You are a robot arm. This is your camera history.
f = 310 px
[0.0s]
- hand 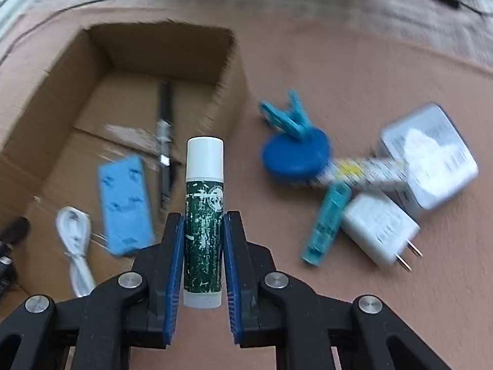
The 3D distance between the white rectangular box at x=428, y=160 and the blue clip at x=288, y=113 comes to 113 mm.
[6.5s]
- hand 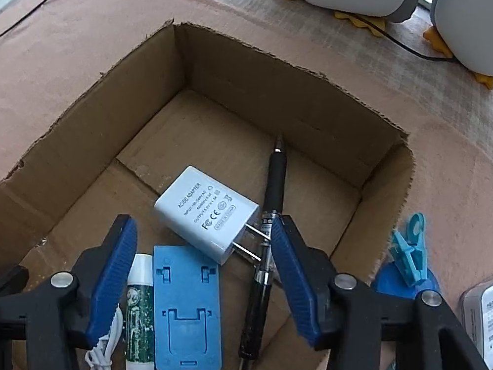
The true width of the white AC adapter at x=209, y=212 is 47 mm.
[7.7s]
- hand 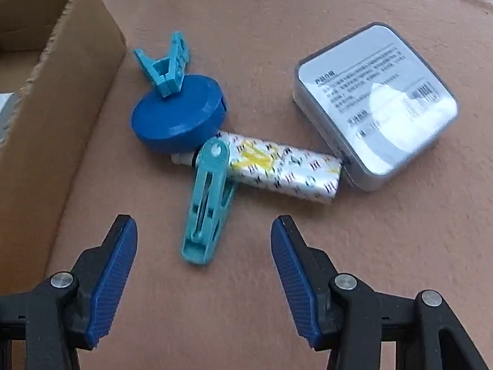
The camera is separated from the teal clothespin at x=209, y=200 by 130 mm.
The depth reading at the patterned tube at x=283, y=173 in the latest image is 128 mm.
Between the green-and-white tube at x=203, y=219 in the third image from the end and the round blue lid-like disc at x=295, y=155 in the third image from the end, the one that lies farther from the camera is the round blue lid-like disc.
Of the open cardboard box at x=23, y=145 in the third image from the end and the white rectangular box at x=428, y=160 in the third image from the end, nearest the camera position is the white rectangular box.
